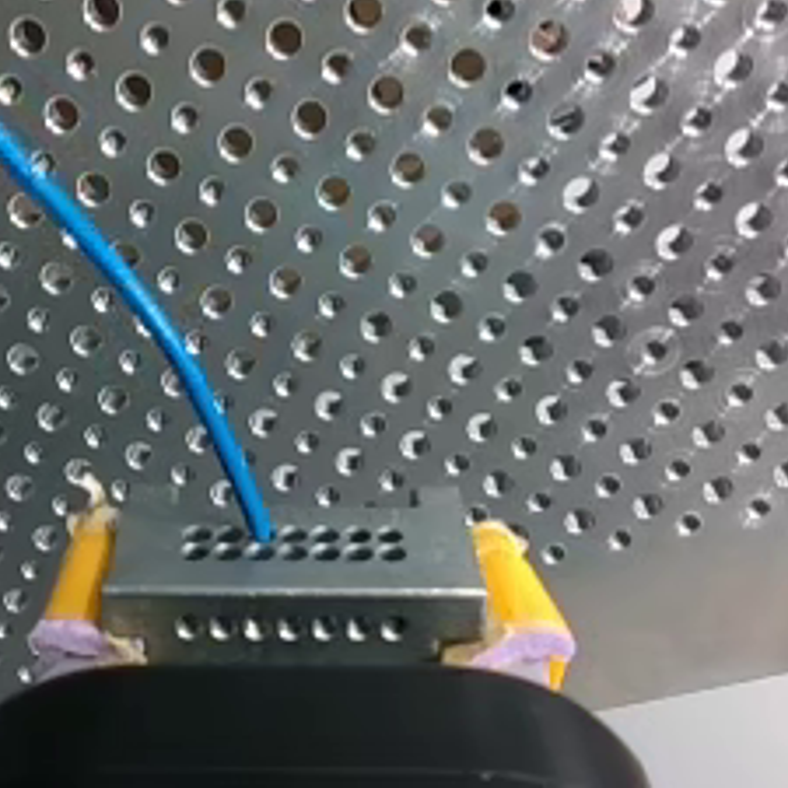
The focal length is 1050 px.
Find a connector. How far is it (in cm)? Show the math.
Position in the image: (295, 597)
Opposite edges: (103, 574), (478, 574)
Apparent size = 478 − 103 = 375 px
Actual size ≈ 4.0 cm
Distance = focal length × actual size ÷ apparent size = 1050 × 4.0 ÷ 375 = 11.2 cm
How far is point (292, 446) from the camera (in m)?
0.31
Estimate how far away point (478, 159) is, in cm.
26.9
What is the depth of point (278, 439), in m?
0.31
